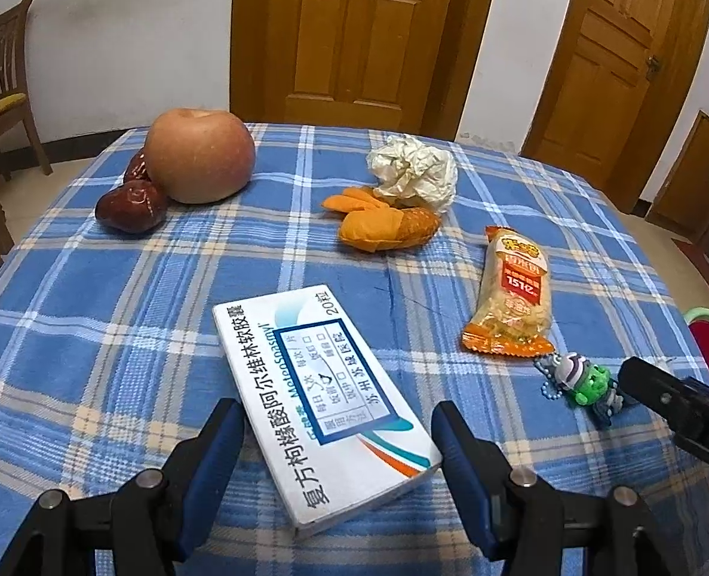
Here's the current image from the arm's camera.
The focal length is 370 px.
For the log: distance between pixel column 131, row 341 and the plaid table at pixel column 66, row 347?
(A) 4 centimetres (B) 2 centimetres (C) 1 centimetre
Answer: A
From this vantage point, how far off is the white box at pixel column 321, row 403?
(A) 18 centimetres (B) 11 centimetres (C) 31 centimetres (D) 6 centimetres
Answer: B
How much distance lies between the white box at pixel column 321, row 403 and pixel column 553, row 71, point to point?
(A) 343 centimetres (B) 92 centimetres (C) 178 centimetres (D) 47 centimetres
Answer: C
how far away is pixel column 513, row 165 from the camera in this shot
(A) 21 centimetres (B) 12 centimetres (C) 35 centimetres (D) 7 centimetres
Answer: C
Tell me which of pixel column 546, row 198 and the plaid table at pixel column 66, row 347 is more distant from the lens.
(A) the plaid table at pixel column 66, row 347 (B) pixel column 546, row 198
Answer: B
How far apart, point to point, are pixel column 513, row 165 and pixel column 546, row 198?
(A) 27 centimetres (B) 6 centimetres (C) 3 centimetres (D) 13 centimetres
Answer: B
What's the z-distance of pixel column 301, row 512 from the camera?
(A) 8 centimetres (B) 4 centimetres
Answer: A
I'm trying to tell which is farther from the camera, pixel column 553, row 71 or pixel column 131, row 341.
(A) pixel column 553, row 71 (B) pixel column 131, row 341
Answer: A
